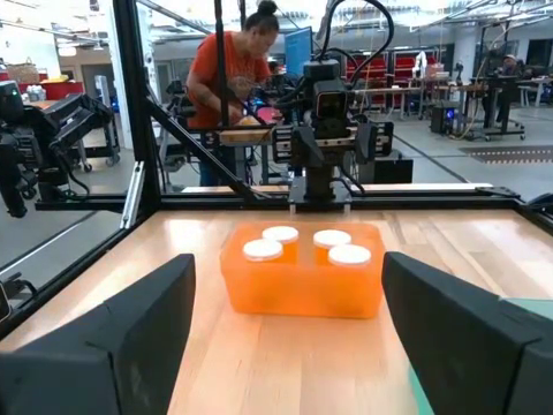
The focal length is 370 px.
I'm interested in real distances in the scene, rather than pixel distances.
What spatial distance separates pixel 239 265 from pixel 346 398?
6.68 inches

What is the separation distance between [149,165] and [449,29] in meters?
5.565

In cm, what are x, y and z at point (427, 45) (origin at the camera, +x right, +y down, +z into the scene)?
(208.3, -223.2, 520.0)

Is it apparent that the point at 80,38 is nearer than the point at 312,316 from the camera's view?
No

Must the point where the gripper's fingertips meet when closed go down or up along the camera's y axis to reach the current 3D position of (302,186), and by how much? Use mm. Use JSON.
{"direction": "up", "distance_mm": 66}

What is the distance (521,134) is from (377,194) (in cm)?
545.5

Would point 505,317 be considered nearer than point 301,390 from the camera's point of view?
Yes

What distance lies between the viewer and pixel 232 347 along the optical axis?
37.9 cm

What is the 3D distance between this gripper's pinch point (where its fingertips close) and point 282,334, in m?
0.312

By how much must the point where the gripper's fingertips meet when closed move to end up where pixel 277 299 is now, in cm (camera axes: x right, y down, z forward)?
(-0.6, 8.5, 31.4)

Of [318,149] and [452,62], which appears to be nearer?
[318,149]

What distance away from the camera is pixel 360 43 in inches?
202.35

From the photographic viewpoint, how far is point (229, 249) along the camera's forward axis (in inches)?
18.08

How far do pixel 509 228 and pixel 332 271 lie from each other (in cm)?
44.8

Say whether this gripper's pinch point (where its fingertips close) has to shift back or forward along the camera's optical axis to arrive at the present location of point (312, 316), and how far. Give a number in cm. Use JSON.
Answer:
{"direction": "forward", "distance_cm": 31.9}

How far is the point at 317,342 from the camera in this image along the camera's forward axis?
38.5 centimetres

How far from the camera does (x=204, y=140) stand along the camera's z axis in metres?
2.285

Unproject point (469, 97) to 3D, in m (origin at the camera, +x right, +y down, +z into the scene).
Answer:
(2.670, -1.526, 5.251)

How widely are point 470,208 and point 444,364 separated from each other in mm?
788

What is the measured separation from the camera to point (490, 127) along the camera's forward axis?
5.302 meters

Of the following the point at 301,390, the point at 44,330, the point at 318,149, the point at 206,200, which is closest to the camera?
the point at 301,390

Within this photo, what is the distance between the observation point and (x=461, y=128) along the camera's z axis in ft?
17.393

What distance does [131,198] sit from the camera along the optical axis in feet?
2.476

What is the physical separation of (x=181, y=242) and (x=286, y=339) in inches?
12.80

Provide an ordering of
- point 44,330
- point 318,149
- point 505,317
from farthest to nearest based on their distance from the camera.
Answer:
point 318,149, point 44,330, point 505,317

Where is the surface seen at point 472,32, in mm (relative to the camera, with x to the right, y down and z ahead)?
(2650, -2359, 5110)

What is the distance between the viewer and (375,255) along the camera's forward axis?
450 mm
